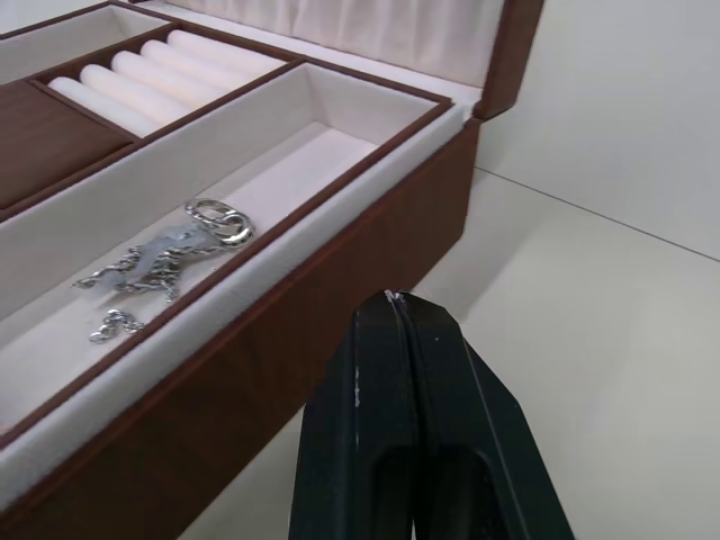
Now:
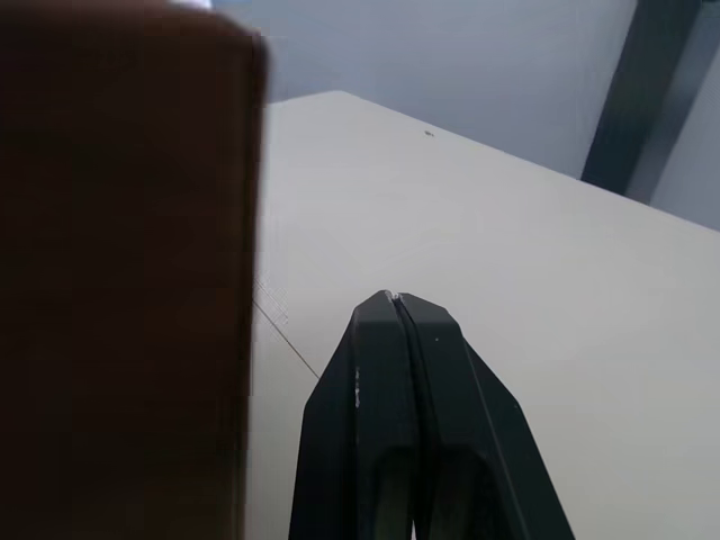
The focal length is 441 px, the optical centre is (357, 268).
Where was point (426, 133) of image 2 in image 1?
out of view
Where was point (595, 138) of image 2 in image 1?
out of view
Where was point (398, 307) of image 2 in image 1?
on the gripper
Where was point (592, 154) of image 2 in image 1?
out of view
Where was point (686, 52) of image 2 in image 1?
out of view
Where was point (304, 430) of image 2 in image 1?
on the gripper
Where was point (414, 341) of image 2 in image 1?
on the gripper
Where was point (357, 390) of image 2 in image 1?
on the gripper
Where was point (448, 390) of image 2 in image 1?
on the gripper
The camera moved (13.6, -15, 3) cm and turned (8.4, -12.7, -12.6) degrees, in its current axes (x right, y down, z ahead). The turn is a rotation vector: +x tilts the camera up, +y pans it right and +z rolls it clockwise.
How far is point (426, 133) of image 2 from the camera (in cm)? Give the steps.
Match in image 1: out of view, so can't triangulate
Depth ≈ 60.9 cm
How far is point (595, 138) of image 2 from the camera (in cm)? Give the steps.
Match in image 1: out of view, so can't triangulate
Depth ≈ 60.4 cm
